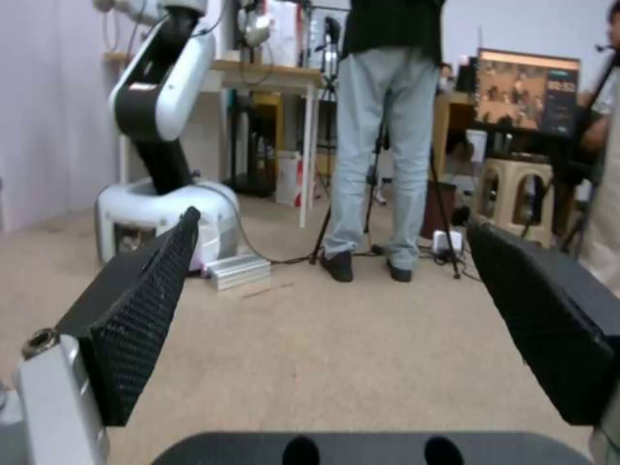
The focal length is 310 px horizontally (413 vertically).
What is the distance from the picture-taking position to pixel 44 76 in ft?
5.208

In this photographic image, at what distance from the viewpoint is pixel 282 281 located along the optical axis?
4.050ft

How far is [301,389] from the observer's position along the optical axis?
739 mm

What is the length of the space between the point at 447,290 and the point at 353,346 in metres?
0.593

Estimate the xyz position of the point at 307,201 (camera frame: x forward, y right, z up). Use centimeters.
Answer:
(236.4, -2.0, 17.7)

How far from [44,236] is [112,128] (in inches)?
28.66

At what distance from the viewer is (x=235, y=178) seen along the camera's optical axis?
272.8 centimetres

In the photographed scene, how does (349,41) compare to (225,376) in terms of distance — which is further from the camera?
(349,41)

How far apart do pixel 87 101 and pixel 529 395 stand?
2.300 m

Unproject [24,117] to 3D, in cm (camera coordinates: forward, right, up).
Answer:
(151.8, -139.5, 42.6)

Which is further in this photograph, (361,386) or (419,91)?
(419,91)

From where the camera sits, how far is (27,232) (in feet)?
4.878

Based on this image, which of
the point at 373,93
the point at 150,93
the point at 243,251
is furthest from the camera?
the point at 243,251

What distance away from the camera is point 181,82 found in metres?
1.093

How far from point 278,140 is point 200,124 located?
48.54 inches

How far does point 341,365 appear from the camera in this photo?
0.827m

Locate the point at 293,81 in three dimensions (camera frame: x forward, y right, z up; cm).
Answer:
(181.2, -9.7, 66.1)

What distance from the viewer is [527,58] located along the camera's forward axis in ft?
5.873

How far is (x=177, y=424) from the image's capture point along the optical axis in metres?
0.628

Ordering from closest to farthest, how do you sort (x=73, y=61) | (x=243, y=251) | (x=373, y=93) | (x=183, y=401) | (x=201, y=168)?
(x=183, y=401) → (x=373, y=93) → (x=243, y=251) → (x=73, y=61) → (x=201, y=168)

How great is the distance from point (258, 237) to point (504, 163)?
133.0 cm

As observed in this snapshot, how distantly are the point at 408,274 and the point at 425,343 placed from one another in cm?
40.3

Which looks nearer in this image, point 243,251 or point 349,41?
point 349,41
